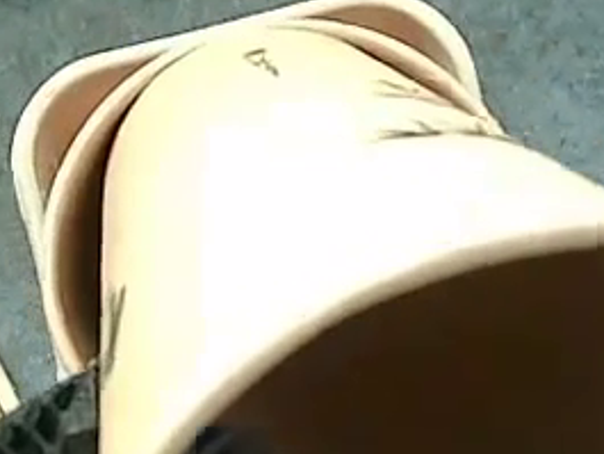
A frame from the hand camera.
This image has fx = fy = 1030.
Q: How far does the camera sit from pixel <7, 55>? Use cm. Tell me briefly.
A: The depth of pixel <7, 55> is 32.9 centimetres.
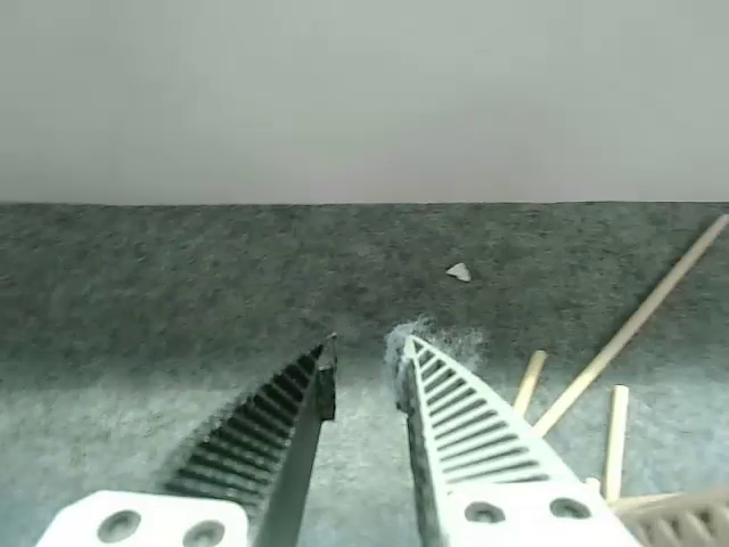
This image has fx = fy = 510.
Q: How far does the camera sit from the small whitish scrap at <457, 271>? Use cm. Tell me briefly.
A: The depth of the small whitish scrap at <457, 271> is 27.1 centimetres.
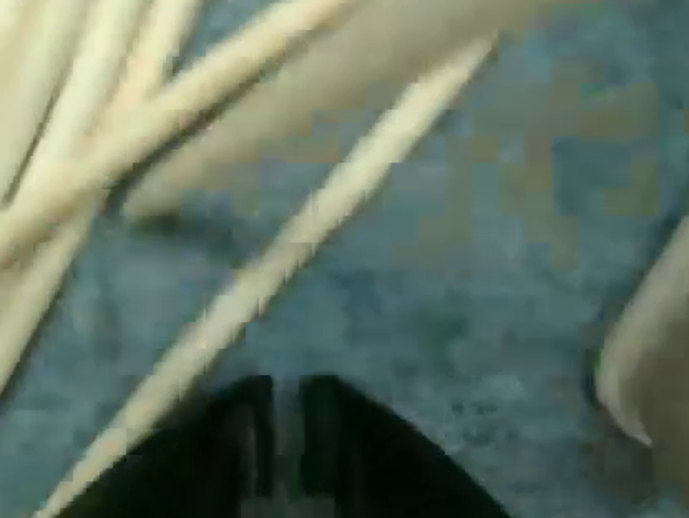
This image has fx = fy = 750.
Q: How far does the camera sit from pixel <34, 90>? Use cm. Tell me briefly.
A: The depth of pixel <34, 90> is 9.1 centimetres.
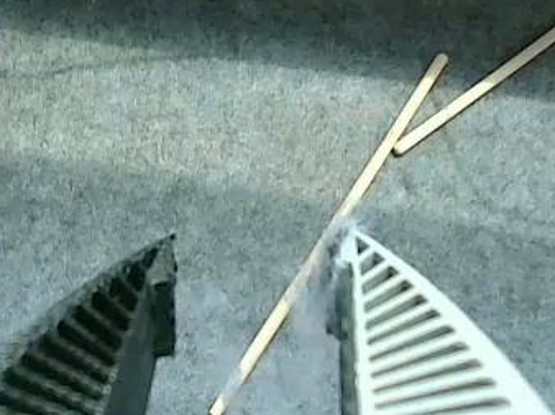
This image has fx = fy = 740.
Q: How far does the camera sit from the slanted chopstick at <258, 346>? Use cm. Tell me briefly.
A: The depth of the slanted chopstick at <258, 346> is 29.7 centimetres.
